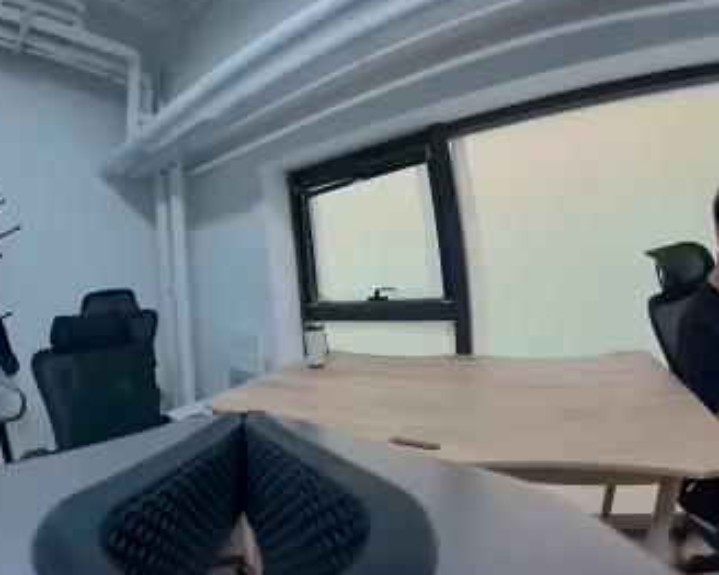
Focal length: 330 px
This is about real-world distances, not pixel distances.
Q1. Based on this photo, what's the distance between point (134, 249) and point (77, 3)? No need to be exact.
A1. around 1.8 m

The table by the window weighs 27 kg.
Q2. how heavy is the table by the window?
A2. 27 kg

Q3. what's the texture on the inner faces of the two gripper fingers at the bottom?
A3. a grid of small raised bumps

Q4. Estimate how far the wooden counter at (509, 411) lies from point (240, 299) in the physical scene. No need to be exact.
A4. around 1.6 m

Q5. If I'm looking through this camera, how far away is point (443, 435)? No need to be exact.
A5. around 0.8 m

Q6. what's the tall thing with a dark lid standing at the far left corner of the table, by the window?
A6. It looks like a drink cup or tumbler.

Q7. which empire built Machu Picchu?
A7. The Inca Empire built Machu Picchu in the 15th century.

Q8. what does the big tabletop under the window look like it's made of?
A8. light wood or wood laminate

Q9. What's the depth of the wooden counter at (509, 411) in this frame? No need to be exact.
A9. around 0.9 m

